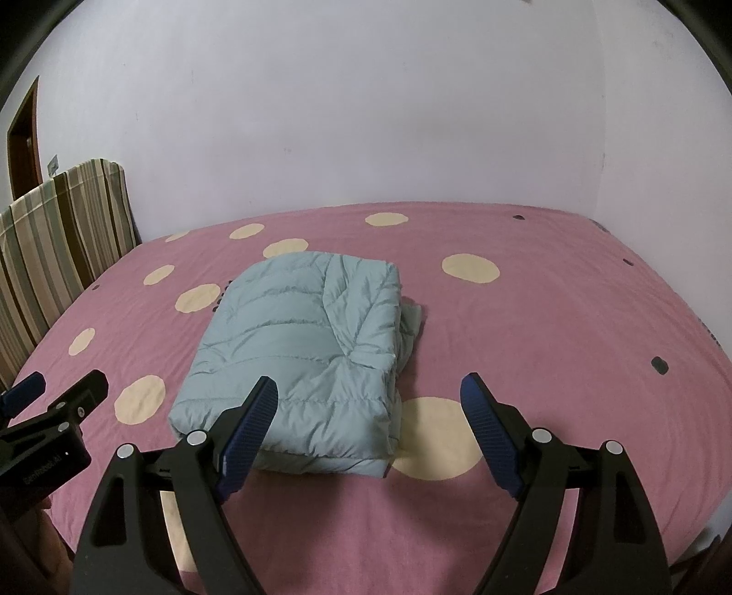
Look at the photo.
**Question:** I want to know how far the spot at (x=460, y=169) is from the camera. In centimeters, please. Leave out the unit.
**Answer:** 76.8

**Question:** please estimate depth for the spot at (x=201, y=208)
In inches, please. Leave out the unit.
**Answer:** 34.2

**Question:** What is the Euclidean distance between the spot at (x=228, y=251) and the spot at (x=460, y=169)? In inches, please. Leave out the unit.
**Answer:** 28.2

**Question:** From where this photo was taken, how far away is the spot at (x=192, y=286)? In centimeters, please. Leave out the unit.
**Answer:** 54.1

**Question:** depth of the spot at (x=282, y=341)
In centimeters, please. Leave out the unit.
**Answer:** 26.2

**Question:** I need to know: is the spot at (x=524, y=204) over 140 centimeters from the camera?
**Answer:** No.

